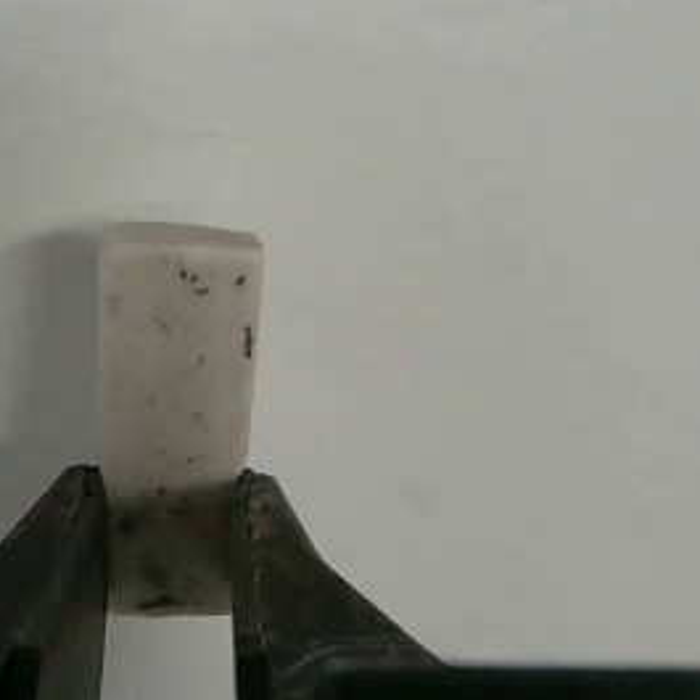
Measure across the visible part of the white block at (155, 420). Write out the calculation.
Real span ≈ 2.0 cm
Edge pixels: (101, 420), (249, 420)
Span in the image = 249 - 101 = 148 px
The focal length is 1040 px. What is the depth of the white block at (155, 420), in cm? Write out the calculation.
Depth = focal length · real span / span in the image = 1040 · 2.0 / 148 = 14.1 cm
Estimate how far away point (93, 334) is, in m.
0.16
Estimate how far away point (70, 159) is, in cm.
15.1
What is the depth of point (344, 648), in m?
0.09
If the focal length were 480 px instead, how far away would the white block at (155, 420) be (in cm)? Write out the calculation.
Depth = focal length · real span / span in the image = 480 · 2.0 / 148 = 6.5 cm
